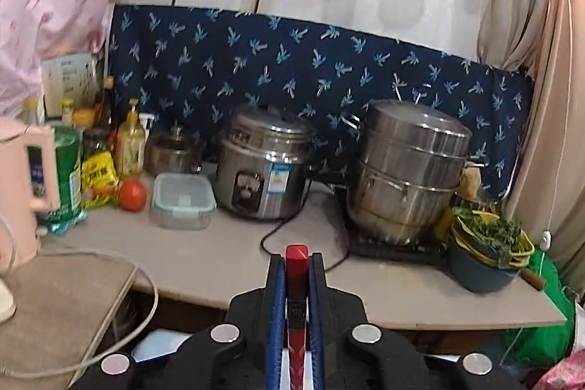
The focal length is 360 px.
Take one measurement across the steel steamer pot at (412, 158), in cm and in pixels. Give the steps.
Real size: about 27.1 cm
Edges: (352, 172), (461, 172)
Size in pixels = 461 - 352 = 109 px
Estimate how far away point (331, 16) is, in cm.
111.5
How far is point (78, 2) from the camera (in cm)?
76.4
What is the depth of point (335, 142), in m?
1.176
